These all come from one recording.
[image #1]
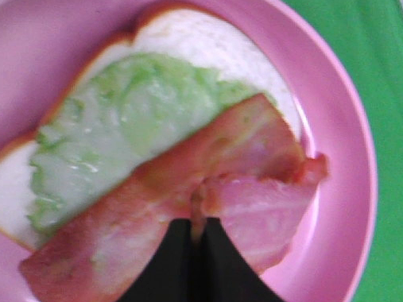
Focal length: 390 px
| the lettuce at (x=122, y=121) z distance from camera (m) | 0.153 |
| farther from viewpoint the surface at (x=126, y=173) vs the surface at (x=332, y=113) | surface at (x=332, y=113) |
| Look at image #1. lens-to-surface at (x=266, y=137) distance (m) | 0.172 |
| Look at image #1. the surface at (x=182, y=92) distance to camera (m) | 0.159 |
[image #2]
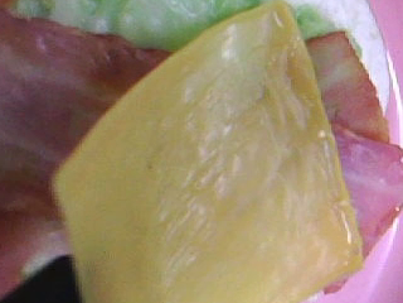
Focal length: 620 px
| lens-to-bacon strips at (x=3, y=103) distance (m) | 0.140 |
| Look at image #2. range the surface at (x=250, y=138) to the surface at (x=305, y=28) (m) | 0.037 |
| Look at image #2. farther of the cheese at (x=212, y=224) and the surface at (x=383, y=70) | surface at (x=383, y=70) |
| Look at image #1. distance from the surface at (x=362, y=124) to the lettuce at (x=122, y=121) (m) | 0.111 |
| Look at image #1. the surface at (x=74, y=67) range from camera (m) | 0.165 |
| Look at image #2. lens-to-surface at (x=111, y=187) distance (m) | 0.121 |
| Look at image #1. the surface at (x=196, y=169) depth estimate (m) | 0.163 |
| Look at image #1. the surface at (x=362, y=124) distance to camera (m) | 0.186 |
